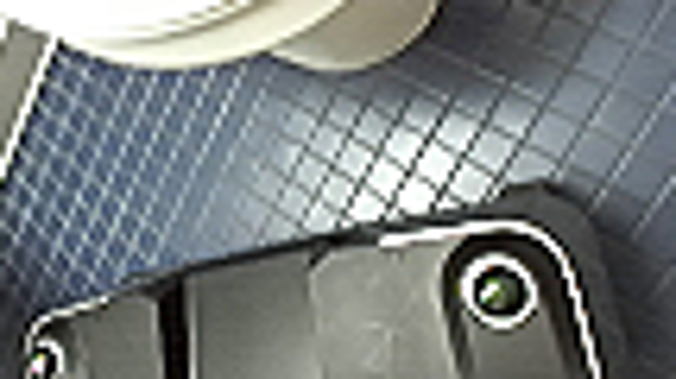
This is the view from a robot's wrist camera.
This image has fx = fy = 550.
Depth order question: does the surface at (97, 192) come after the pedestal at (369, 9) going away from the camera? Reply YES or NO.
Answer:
YES
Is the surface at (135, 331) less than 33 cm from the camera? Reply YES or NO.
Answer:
NO
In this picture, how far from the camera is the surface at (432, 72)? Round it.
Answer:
76 cm
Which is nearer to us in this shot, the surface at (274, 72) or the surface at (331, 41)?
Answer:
The surface at (331, 41)
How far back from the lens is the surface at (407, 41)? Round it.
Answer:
74 cm
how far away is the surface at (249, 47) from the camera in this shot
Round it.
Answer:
41 cm
